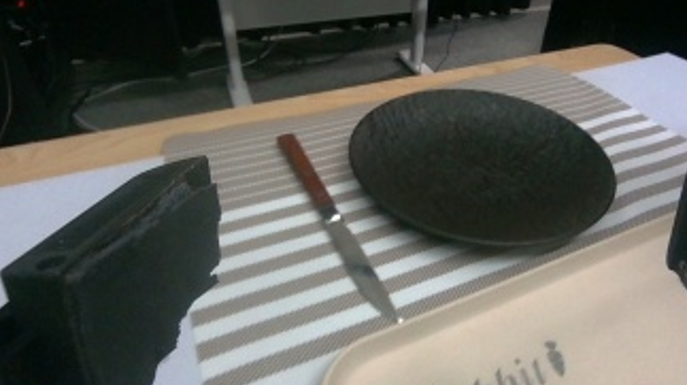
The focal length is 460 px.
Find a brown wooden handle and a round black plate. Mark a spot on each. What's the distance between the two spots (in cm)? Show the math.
Brown wooden handle: at (288, 143), depth ≈ 39.3 cm
Round black plate: at (473, 162), depth ≈ 38.3 cm
Gap in the image plane ≈ 15.6 cm
Depth gap = 39.3 - 38.3 = 1.0 cm
Distance = sqrt(gap in the image plane^2 + depth gap^2) = sqrt(15.6^2 + 1.0^2) = 15.6 cm
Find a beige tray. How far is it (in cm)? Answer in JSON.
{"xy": [590, 337], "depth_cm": 26.0}
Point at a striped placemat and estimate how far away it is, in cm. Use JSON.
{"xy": [281, 313], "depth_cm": 26.5}
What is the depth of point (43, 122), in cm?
127.1
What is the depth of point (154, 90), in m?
1.77
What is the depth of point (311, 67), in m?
1.98
